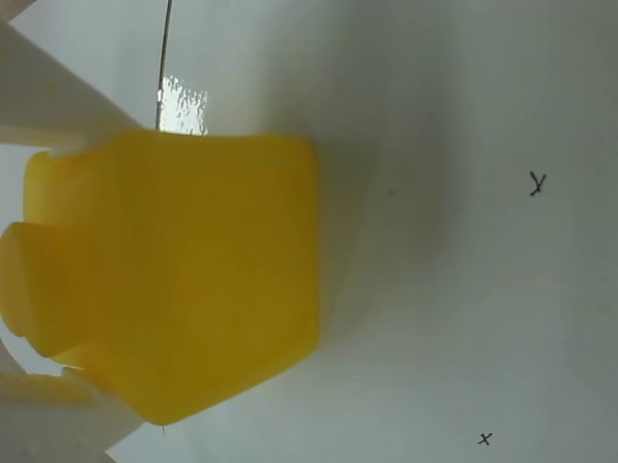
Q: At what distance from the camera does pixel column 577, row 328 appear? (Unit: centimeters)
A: 7.7 centimeters from the camera.
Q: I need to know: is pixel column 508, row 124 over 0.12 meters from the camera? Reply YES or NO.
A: NO
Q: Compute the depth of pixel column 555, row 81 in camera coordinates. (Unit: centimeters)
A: Roughly 7.2 centimeters.
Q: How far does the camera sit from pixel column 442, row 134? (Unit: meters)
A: It's roughly 0.088 meters from the lens.
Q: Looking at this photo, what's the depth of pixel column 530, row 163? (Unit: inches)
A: Estimated at 3.1 inches.
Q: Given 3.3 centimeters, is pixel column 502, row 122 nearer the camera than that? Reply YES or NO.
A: NO
